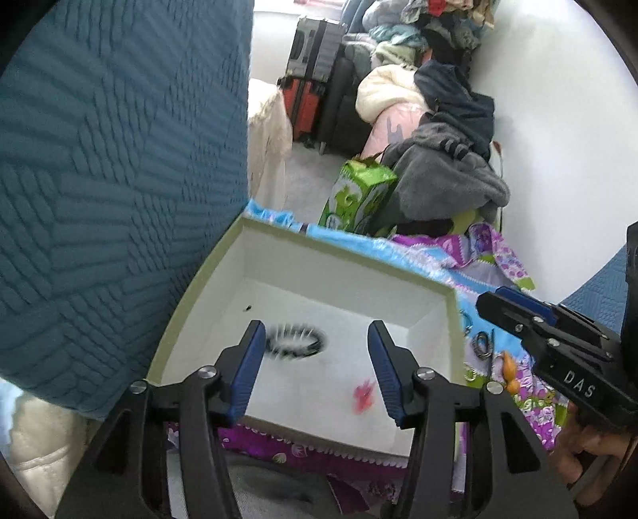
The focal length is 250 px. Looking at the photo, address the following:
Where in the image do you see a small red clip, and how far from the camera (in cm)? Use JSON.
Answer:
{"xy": [364, 397], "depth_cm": 24.4}

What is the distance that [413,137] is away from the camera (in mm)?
670

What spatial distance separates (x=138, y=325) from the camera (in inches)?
5.59

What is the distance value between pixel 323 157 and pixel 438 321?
4.456ft

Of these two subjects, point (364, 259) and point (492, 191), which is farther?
point (492, 191)

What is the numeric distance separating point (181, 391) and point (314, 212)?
1043 millimetres

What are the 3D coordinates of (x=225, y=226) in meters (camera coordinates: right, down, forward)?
(-0.115, -0.047, 0.297)

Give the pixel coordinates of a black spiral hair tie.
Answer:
(295, 342)

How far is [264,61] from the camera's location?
1426 mm

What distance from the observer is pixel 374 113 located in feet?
3.024

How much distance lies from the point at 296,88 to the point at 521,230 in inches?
51.35

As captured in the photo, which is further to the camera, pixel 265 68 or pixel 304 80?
pixel 265 68

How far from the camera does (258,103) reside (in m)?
0.422

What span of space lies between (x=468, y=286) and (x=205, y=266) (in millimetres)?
598

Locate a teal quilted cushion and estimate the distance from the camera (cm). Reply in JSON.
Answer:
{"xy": [112, 180], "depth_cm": 9.7}

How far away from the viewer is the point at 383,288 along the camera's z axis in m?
0.258

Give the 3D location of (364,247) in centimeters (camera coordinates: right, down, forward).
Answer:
(7.7, -2.5, 38.3)

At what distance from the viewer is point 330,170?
131.3cm

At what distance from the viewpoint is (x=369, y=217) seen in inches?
33.00

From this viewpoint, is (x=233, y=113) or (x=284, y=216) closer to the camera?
(x=233, y=113)
